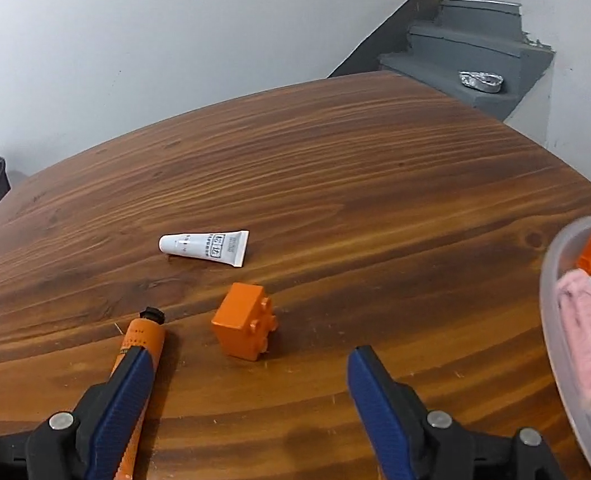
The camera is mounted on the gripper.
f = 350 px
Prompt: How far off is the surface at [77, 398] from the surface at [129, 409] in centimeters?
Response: 14.1 centimeters or so.

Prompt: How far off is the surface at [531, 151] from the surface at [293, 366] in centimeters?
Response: 37.3 centimeters or so.

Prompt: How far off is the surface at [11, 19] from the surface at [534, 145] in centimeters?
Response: 227.9 centimeters or so.

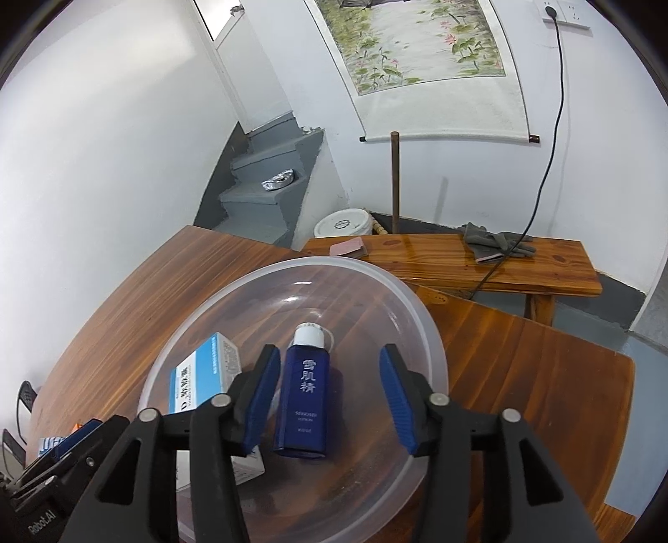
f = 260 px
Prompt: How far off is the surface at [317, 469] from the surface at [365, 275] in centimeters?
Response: 12.9 centimeters or so.

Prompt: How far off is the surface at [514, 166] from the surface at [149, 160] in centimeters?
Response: 208.5 centimeters or so.

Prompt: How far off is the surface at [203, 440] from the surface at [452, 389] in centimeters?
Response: 12.6 centimeters or so.

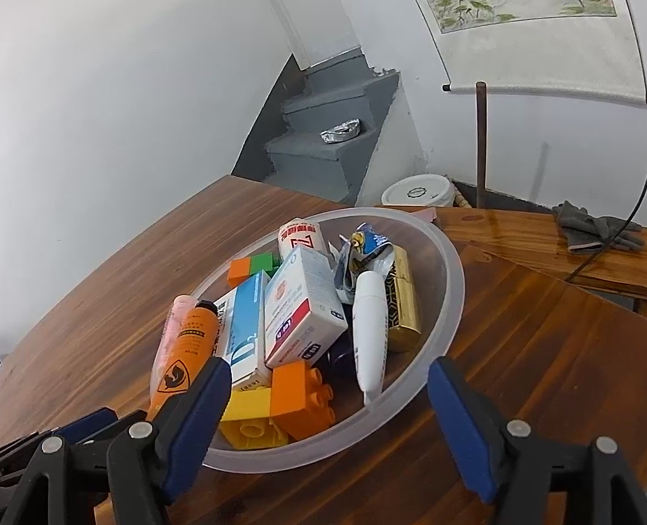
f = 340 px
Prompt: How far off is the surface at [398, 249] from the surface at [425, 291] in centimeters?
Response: 4.1 centimeters or so.

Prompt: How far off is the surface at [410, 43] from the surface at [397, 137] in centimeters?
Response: 43.1 centimeters or so.

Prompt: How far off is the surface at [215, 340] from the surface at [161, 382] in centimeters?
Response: 5.1 centimeters or so.

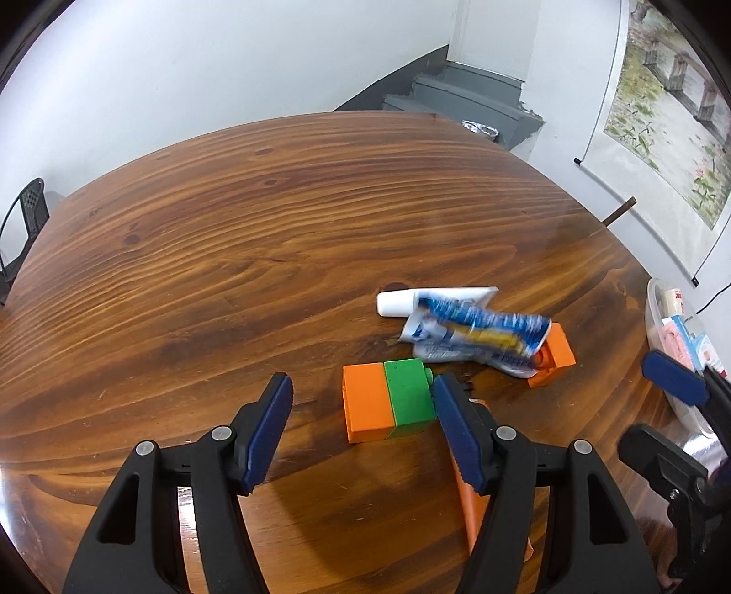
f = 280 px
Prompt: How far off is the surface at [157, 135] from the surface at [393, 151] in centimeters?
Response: 156.0 centimeters or so.

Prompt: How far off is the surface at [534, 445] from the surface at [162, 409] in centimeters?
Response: 18.2 centimeters or so.

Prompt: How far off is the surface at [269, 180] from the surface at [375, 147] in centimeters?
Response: 17.7 centimeters or so.

